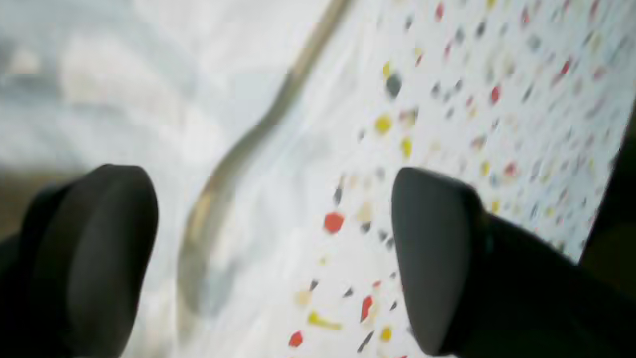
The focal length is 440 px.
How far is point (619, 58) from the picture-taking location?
1.567 feet

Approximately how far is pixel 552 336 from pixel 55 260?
0.259 ft

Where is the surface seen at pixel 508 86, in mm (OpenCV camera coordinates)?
(131, -64, 333)

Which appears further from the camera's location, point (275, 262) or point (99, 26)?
point (275, 262)

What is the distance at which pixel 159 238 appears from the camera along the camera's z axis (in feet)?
0.52

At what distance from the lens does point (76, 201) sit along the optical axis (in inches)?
2.97

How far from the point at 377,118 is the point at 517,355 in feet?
0.57

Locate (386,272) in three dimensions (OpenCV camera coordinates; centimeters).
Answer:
(4.0, 5.6, 26.7)

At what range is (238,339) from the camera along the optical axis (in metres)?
0.19

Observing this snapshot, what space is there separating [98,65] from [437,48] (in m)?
0.19

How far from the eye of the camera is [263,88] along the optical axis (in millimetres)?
182

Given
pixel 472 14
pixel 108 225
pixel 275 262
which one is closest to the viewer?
pixel 108 225

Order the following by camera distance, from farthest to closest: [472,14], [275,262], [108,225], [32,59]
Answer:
1. [472,14]
2. [275,262]
3. [32,59]
4. [108,225]

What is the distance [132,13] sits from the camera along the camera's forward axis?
5.63 inches

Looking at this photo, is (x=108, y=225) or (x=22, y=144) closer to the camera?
(x=108, y=225)

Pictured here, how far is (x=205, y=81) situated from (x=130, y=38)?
3.1 centimetres

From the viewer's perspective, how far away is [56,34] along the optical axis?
12.8cm

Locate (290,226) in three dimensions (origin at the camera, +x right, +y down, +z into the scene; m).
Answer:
(-0.014, 0.022, 0.205)

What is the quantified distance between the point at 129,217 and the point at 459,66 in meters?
0.24

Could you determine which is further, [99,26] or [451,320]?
[99,26]

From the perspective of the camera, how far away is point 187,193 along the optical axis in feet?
0.54

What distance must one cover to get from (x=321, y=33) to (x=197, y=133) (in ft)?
0.24

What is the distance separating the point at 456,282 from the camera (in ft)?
0.28
